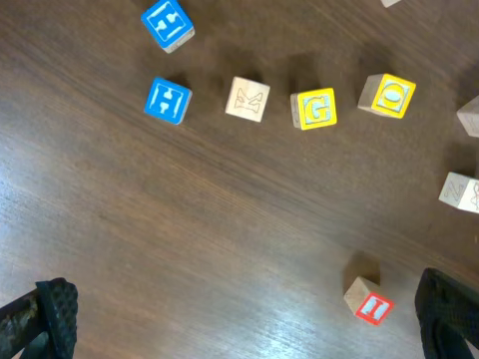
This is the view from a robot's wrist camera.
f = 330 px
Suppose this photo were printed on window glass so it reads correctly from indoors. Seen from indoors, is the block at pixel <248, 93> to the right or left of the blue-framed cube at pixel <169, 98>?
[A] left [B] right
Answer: [B] right
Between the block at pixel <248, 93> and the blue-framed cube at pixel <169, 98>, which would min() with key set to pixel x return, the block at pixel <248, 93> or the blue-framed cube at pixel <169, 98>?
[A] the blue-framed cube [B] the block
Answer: [A] the blue-framed cube
